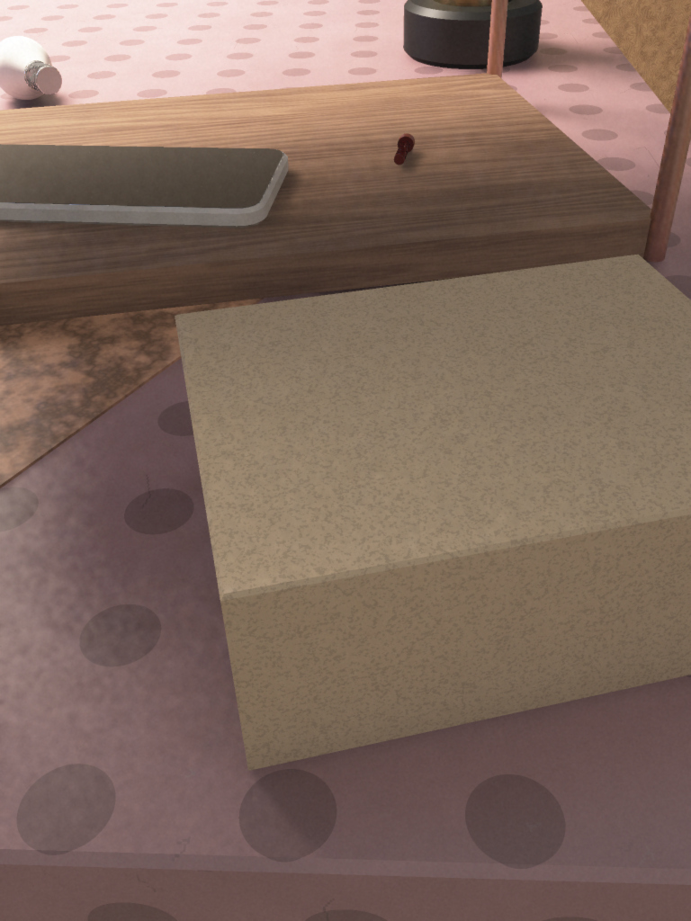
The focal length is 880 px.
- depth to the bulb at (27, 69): 53.1 centimetres
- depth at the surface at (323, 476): 17.4 centimetres
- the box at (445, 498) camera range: 16.8 centimetres
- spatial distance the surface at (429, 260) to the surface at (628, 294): 12.7 centimetres
